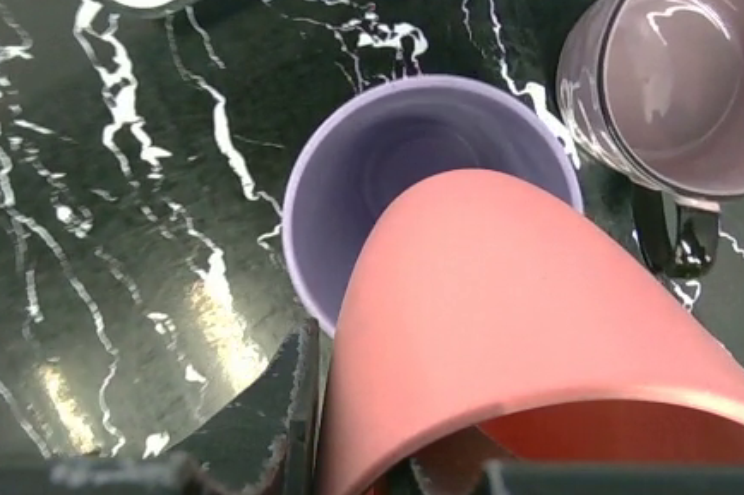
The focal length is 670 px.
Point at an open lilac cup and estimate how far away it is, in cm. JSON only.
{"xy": [383, 168], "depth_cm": 28.1}
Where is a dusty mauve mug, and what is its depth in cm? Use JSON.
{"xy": [708, 31], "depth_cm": 28.8}
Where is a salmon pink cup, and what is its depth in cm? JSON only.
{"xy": [520, 305], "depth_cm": 9.4}
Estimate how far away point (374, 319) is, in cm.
11.2
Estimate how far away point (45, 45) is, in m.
0.320
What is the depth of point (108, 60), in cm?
31.9
